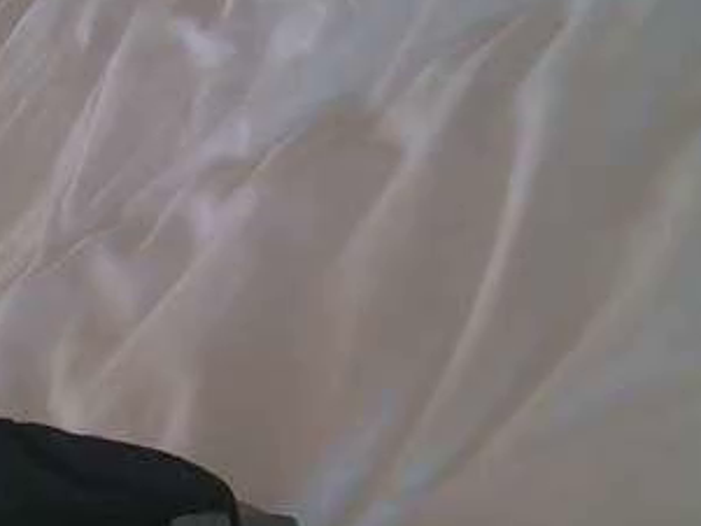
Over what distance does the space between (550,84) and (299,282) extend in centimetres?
10.3

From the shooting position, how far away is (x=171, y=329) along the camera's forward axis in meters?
0.306

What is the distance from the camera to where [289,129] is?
15.37 inches

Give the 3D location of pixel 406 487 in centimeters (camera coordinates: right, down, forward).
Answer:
(1.3, 5.4, 21.9)

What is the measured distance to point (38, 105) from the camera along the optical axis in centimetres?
60.1

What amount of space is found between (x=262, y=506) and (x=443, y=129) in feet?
0.496

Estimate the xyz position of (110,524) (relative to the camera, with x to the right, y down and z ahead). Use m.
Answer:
(-0.064, 0.070, 0.234)

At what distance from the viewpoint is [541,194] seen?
0.897 feet

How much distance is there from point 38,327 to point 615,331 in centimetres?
22.5

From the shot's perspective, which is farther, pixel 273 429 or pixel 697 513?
pixel 273 429

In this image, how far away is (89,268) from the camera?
373 mm

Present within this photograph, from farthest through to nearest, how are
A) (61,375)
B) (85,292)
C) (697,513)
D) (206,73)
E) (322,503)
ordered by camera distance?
1. (206,73)
2. (85,292)
3. (61,375)
4. (322,503)
5. (697,513)

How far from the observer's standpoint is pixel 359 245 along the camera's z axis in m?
0.296

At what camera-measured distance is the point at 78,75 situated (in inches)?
23.76

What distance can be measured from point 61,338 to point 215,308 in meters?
0.074

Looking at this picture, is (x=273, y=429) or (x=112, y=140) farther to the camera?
(x=112, y=140)

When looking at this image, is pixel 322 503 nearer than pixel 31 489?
Yes

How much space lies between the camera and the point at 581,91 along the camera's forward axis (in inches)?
11.85

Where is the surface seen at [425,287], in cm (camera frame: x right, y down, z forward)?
(2.0, 0.7, 26.8)

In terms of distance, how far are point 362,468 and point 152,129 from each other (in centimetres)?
29.0

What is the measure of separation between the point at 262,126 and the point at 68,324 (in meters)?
0.126

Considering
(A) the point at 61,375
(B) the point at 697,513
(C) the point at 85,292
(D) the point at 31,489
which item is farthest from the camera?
(C) the point at 85,292

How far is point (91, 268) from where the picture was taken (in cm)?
37.2
